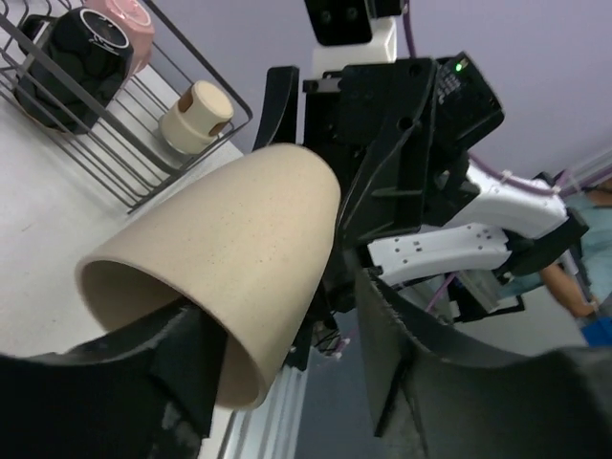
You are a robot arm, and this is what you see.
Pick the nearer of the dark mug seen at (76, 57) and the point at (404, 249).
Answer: the dark mug seen at (76, 57)
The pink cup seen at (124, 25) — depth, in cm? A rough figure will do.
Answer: 40 cm
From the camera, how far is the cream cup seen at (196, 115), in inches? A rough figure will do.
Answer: 19 in
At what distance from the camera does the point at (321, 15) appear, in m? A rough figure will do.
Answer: 0.23 m
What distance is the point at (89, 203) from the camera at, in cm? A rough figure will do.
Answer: 41 cm
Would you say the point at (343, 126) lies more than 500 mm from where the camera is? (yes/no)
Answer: no
